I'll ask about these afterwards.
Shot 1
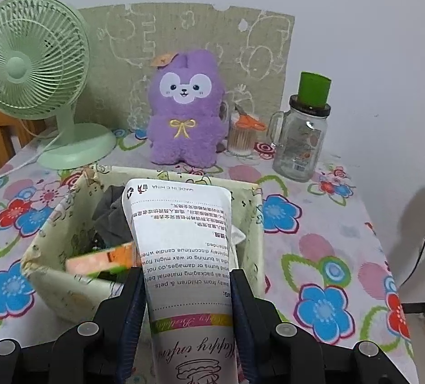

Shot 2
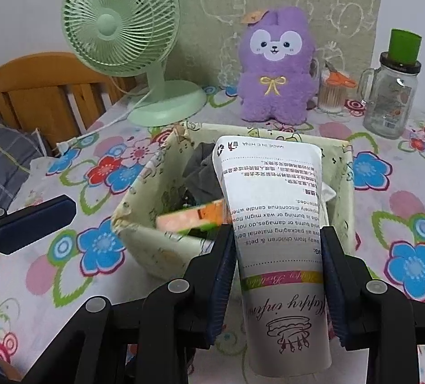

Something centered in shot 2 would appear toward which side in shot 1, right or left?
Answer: left
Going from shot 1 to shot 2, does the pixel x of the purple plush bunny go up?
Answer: yes
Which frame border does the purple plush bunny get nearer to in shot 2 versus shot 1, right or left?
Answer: right
